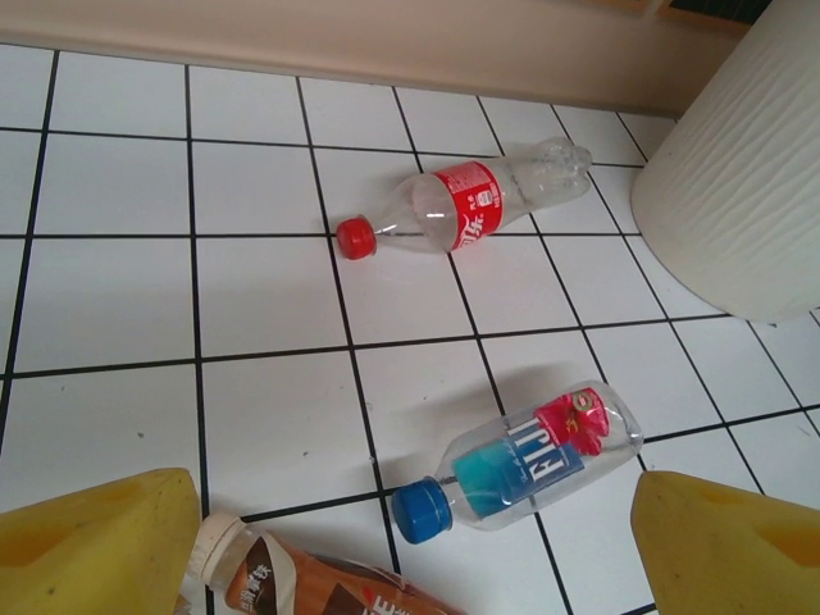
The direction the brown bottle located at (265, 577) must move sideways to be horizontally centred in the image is right.
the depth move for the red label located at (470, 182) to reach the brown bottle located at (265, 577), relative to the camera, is closer
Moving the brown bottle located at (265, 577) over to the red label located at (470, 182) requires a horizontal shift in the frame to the right.
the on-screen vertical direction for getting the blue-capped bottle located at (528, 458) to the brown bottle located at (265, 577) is down
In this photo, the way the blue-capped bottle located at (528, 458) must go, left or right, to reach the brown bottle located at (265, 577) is left.
